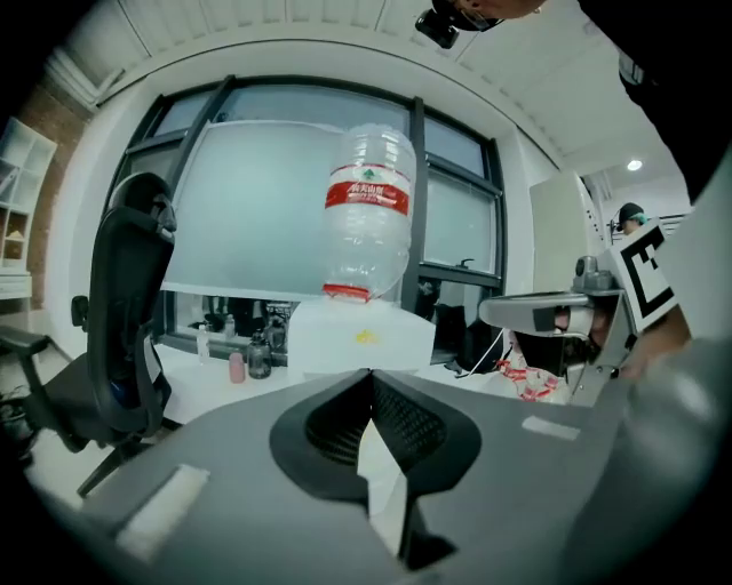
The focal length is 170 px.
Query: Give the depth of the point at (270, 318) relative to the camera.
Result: 96 centimetres
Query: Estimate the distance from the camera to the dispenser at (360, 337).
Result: 30 centimetres
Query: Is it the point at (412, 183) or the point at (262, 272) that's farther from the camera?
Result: the point at (262, 272)
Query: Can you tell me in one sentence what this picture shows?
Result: A fisheye view from a gripper shows an office-like room with a large upside-down water bottle on a white base in front of a window, a black office chair on the left and part of a person at the upper right.
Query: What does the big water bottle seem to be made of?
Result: Clear plastic
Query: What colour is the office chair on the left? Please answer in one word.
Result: Black
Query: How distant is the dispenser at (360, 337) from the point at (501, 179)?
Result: 195 centimetres
